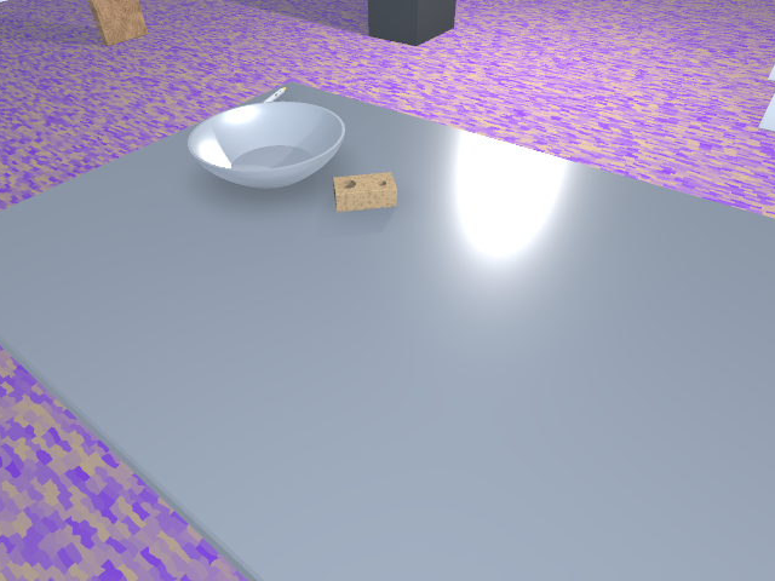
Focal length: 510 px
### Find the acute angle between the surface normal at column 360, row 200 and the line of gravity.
90 deg

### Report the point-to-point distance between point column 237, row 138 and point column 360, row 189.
195 mm

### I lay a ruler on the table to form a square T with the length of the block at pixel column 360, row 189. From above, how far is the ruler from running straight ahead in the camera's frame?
10 deg

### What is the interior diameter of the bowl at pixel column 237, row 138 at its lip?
164 mm

